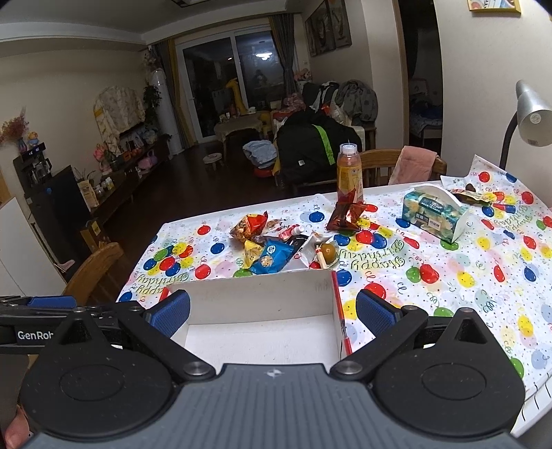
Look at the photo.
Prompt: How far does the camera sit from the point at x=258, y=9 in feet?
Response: ~10.6 ft.

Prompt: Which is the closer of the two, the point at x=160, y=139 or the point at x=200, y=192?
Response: The point at x=200, y=192.

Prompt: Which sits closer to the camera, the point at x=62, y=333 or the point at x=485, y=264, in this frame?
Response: The point at x=62, y=333.

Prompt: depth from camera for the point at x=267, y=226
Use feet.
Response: ~2.2 ft.

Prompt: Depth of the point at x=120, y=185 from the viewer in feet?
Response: ~9.0 ft.

